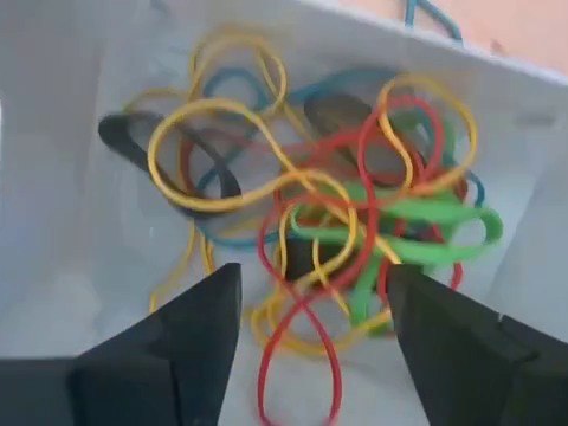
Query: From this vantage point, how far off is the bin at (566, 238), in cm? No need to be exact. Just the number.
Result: 14
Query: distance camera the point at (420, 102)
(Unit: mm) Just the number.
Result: 136
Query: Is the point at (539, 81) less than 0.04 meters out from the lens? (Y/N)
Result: N.
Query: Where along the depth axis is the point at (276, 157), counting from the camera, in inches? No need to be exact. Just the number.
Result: 6
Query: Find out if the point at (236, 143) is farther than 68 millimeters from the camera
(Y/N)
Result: Y.
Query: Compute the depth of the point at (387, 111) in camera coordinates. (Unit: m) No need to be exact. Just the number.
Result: 0.14
